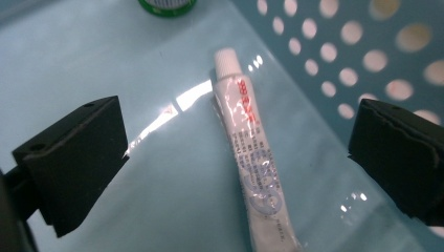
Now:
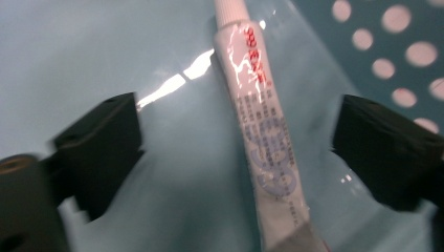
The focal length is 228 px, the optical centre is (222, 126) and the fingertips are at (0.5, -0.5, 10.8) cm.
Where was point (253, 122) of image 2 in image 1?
[245, 153]
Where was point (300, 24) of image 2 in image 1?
[282, 75]
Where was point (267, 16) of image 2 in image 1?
[256, 69]
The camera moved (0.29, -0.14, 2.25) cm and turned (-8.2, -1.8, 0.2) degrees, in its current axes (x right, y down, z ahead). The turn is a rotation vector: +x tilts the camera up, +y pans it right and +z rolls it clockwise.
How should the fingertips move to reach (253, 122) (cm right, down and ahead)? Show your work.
In image 1: (245, 153)
Lens distortion: small
With the camera's turn undone = (245, 153) rotated by (8.2, 1.8, -0.2) degrees = (252, 120)
Parallax in y = 120 − 122 = -2 px, too small to triangulate
Depth by eye ≈ 9.0 cm
Right of the camera = (x − centre x) × depth / focal length = (253 − 222) × 9.0 / 228 = 1.2 cm
Down from the camera = (y − centre y) × depth / focal length = (122 − 126) × 9.0 / 228 = -0.2 cm
Offset = (right, down, depth) − fingertips = (1.2, -0.2, 9.0) − (0.5, -0.5, 10.8) = (0.7, 0.3, -1.8) cm
Between the fingers? yes
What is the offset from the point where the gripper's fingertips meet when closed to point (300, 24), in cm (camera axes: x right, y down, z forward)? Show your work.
In image 1: (282, 75)
Lens distortion: small
With the camera's turn undone = (282, 75) rotated by (8.2, 1.8, -0.2) degrees = (292, 38)
Parallax in y = 38 − 24 = 14 px
Pixels from centre = 38 − 126 = -88 px
Depth = (focal length × move down − pixels from centre × move ahead) / parallax = (228 × (-0.14) − (-88) × 2.25) / 14 = (-31.92 − (-198)) / 14 = 166.08 / 14 = 11.9 cm
Right of the camera = (x − centre x) × depth / focal length = (300 − 222) × 11.9 / 228 = 4.1 cm
Down from the camera = (y − centre y) × depth / focal length = (24 − 126) × 11.9 / 228 = -5.3 cm
Offset = (right, down, depth) − fingertips = (4.1, -5.3, 11.9) − (0.5, -0.5, 10.8) = (3.6, -4.8, 1.1) cm
Between the fingers? no
